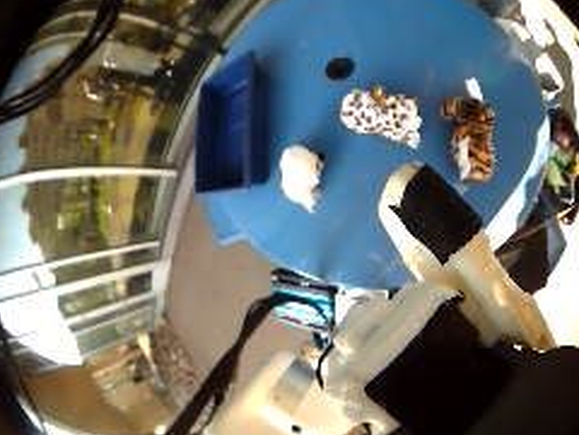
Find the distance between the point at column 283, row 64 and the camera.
I'd say 453 millimeters.
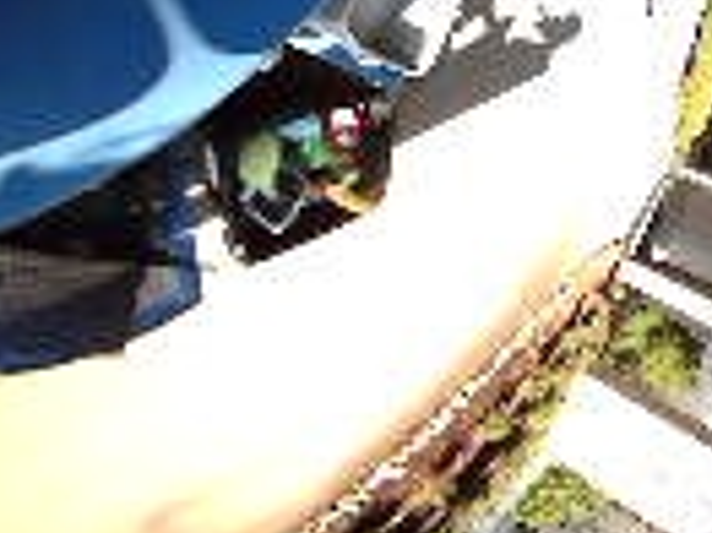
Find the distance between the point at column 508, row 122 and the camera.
I'd say 2352 millimeters.
